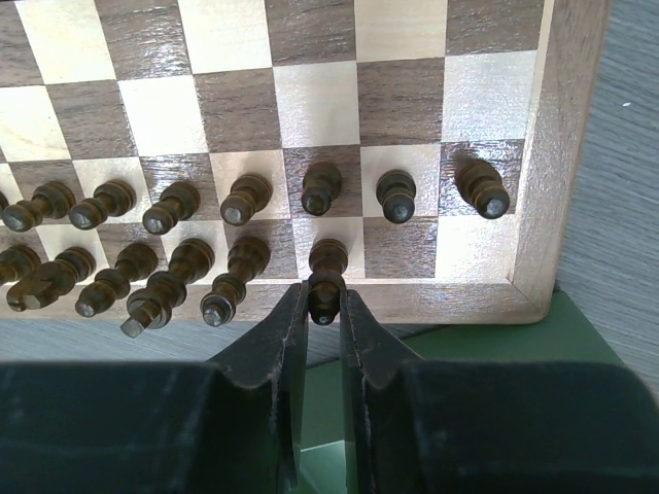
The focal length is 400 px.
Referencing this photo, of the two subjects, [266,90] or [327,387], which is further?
[327,387]

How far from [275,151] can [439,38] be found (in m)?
0.071

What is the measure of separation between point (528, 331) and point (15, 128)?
239 millimetres

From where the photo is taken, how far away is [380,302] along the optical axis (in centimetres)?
18.6

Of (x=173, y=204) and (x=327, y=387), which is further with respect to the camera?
(x=327, y=387)

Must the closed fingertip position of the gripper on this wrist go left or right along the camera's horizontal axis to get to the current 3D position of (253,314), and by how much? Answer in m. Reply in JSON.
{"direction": "left", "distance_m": 0.035}

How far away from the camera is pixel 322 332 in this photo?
0.228 m

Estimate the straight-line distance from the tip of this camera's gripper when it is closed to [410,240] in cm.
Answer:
4.7

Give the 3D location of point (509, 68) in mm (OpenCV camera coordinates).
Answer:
(62, -62, 138)

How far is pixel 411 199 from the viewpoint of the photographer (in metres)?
0.139

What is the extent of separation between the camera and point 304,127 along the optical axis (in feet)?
0.505

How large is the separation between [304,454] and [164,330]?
12.7 centimetres

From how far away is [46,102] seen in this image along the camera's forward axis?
15.9cm

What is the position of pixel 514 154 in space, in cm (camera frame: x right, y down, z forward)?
(6.9, -3.5, 15.1)

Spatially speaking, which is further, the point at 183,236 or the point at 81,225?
the point at 183,236

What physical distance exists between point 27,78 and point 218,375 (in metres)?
0.176

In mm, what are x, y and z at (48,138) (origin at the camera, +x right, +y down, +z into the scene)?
(-117, -45, 166)

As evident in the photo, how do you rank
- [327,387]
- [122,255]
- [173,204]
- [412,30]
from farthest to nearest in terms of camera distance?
[327,387] > [122,255] > [173,204] > [412,30]

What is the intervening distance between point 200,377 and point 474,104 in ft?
0.461

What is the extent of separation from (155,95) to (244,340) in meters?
0.111

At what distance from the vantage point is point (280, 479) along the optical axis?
0.262 feet

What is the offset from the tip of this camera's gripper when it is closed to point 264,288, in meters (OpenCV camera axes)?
(-0.029, 0.002, 0.040)

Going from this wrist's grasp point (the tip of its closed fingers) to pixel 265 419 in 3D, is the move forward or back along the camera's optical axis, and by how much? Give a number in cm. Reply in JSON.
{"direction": "back", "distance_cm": 9.8}

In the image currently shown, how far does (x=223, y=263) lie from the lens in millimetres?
185

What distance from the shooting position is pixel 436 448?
0.032 m

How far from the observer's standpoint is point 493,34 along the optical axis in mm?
134

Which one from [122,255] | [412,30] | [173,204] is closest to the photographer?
[412,30]
